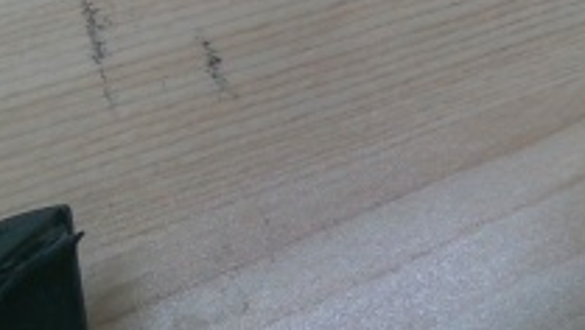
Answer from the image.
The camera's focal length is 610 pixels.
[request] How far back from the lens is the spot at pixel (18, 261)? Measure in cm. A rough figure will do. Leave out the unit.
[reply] 7
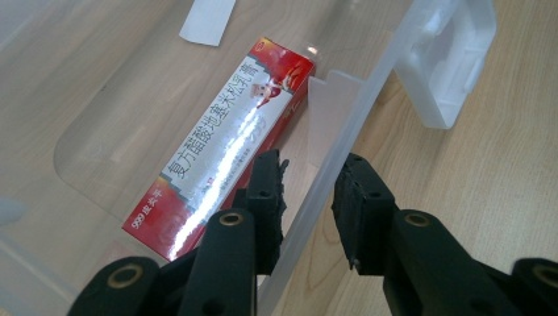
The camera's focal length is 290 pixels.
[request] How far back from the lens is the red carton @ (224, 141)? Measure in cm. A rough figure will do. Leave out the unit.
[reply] 16
